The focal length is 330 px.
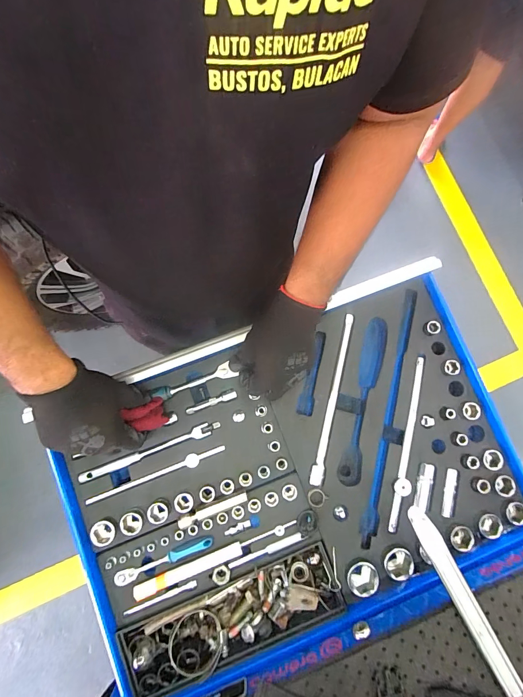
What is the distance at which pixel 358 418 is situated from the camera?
1.574 feet

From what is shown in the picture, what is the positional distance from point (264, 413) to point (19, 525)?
1.48 m

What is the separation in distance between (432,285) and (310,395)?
0.811ft

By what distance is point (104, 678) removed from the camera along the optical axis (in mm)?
1192

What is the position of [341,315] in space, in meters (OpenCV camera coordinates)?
(0.119, -0.049, 0.489)

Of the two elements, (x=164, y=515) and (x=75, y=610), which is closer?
(x=164, y=515)

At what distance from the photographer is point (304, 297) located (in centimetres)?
37.0

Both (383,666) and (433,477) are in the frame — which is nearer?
(383,666)

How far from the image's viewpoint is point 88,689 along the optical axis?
118.8 centimetres

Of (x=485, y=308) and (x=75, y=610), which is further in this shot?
(x=485, y=308)

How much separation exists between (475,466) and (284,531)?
0.28 metres

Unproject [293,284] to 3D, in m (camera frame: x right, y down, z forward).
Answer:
(0.037, -0.072, 0.371)

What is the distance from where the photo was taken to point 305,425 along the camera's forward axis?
0.47 metres

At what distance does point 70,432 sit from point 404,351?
45.0cm

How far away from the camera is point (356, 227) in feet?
1.14

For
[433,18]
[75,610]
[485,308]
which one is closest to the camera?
[433,18]

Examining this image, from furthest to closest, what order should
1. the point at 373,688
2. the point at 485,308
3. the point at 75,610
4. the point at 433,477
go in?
the point at 485,308, the point at 75,610, the point at 433,477, the point at 373,688

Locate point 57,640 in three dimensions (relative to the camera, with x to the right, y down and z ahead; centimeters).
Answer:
(-75.2, 107.8, 121.3)

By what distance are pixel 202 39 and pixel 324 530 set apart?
50.8 cm

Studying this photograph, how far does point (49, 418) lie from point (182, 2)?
371 millimetres

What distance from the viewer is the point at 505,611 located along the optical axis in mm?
377

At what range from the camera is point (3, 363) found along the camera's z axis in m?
0.32

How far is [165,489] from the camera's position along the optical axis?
1.450ft
